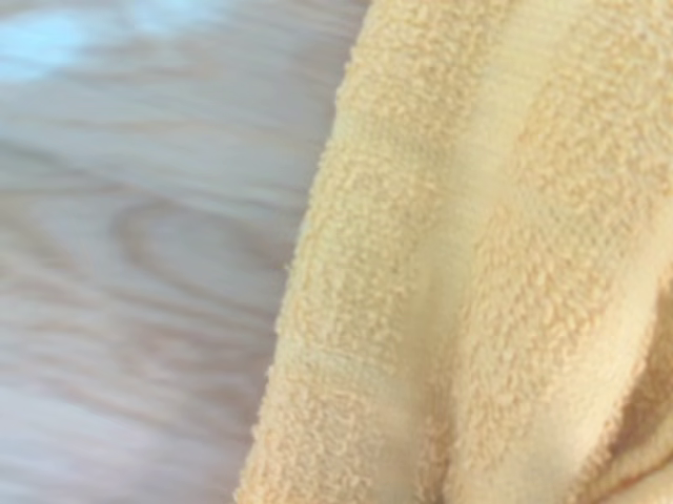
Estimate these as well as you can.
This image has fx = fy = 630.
Q1. What's the camera depth reading for the surface at x=2, y=66? A rough figure will do.
A1. The surface at x=2, y=66 sits about 6 in away.

Q2. What's the camera depth reading for the surface at x=265, y=200? A rough figure will do.
A2. The surface at x=265, y=200 sits about 6 in away.

Q3. What's the camera depth reading for the surface at x=110, y=355? A rough figure will do.
A3. The surface at x=110, y=355 sits about 6 in away.

Q4. What's the camera depth reading for the surface at x=205, y=340? A rough figure will do.
A4. The surface at x=205, y=340 sits about 6 in away.

Q5. What's the camera depth reading for the surface at x=85, y=437? A rough figure will do.
A5. The surface at x=85, y=437 sits about 6 in away.

Q6. What's the camera depth reading for the surface at x=16, y=364? A rough figure will do.
A6. The surface at x=16, y=364 sits about 6 in away.

Q7. Depth estimate for the surface at x=266, y=144, please. A rough figure will do.
A7. Estimated at 6 in.

